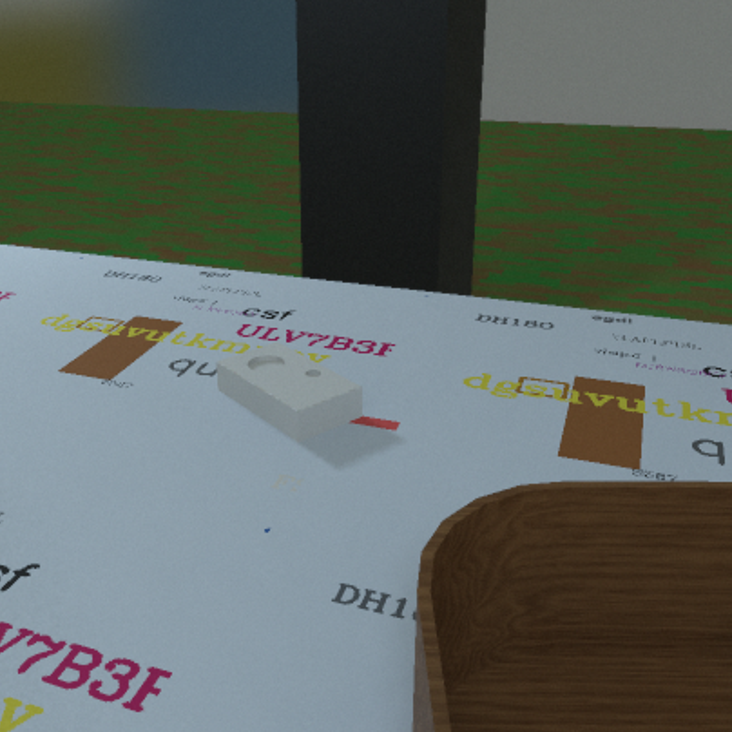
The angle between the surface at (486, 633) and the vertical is 0°.
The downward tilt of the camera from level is 26°.
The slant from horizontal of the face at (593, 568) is 90°.
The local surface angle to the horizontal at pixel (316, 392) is 1°.
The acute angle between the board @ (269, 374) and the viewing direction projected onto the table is 42°.
